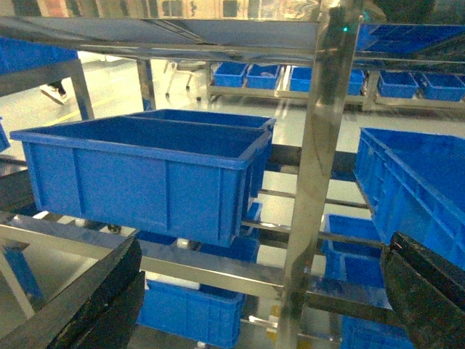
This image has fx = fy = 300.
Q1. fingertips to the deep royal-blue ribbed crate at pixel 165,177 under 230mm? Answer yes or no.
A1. no

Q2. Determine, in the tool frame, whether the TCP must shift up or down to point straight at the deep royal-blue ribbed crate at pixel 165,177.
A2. down

